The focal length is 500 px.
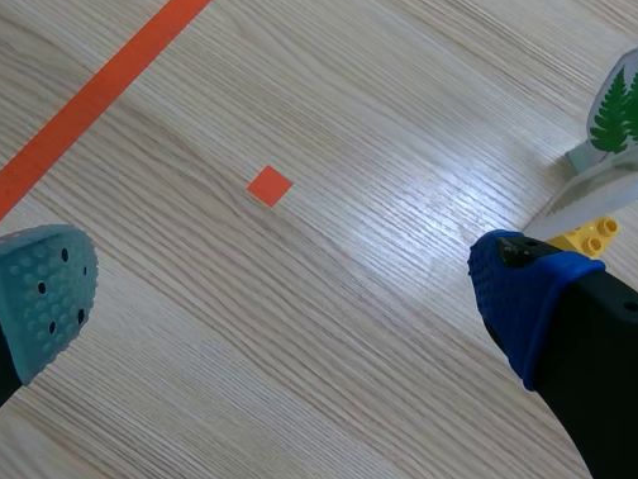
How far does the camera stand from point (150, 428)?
25.7 cm

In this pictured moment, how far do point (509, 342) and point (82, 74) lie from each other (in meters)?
0.295

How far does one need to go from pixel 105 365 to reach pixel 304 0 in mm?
256

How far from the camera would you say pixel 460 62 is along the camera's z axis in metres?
0.328

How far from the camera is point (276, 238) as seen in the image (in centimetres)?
28.7

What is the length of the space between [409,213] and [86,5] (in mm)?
240

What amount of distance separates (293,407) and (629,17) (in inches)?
14.16

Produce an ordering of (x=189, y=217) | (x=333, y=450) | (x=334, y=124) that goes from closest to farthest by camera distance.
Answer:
(x=333, y=450) < (x=189, y=217) < (x=334, y=124)

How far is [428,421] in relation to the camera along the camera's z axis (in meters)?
0.272

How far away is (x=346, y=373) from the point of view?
0.897 feet

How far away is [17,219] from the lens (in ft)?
0.903

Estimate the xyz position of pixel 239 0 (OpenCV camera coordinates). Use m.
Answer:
(-0.052, -0.156, 0.322)

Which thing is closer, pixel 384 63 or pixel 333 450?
pixel 333 450

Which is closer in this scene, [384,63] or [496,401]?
[496,401]

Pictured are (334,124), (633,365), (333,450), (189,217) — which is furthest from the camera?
(334,124)

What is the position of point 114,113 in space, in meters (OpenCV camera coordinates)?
(-0.122, -0.075, 0.295)

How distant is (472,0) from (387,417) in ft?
0.927

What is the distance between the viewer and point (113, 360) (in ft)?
0.864

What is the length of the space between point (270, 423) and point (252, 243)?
0.098 m

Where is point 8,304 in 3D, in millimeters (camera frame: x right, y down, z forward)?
(-54, 11, 86)

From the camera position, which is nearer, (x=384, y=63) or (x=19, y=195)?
(x=19, y=195)

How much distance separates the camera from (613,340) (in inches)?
2.90

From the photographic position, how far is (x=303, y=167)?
0.981 feet
